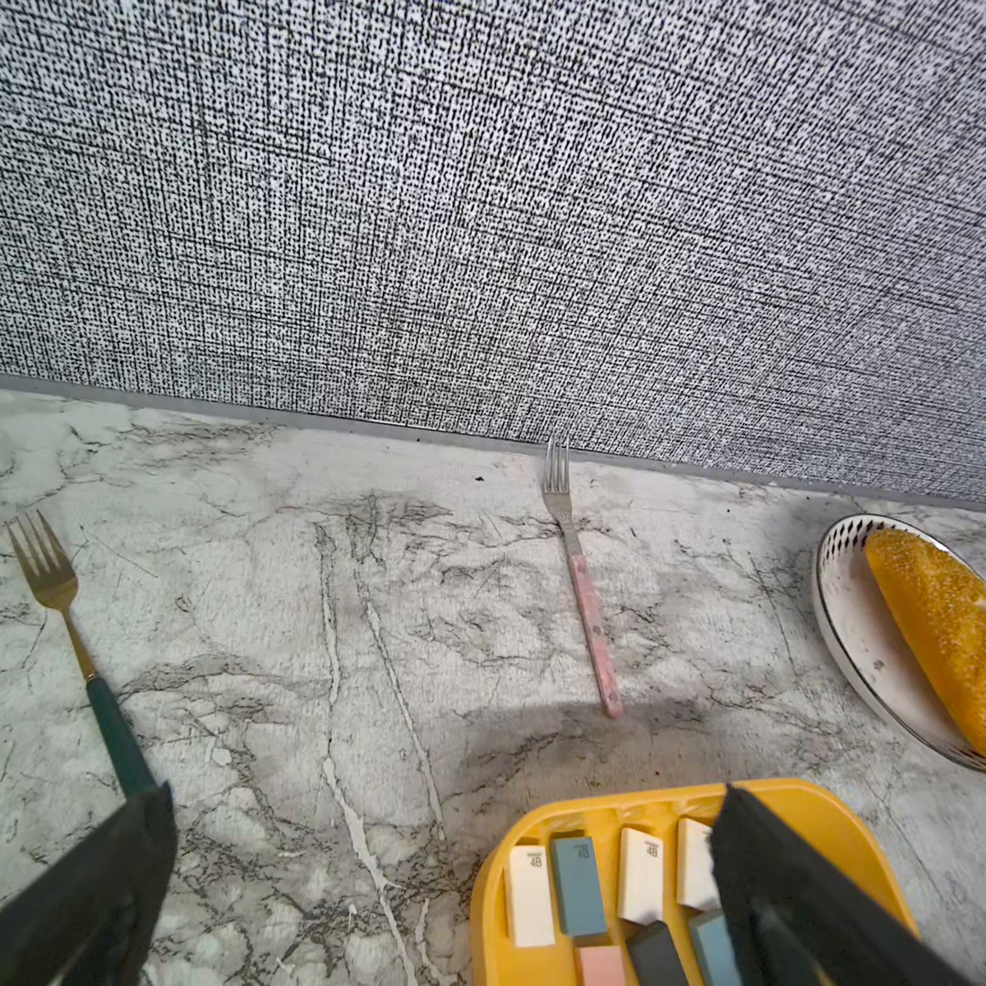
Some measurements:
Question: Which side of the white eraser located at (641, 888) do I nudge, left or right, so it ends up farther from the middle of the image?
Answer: Left

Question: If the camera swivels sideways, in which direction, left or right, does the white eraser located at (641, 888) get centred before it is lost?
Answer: Right

